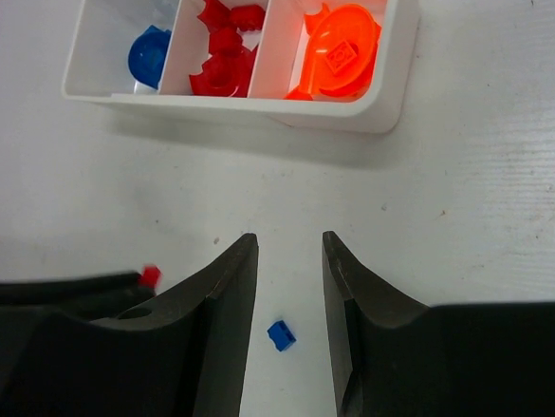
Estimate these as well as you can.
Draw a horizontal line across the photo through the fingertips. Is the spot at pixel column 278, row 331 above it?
No.
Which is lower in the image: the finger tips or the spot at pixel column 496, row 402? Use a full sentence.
The spot at pixel column 496, row 402 is lower in the image.
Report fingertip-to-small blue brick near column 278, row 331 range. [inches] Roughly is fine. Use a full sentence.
The separation between the fingertips and the small blue brick near column 278, row 331 measures 4 in.
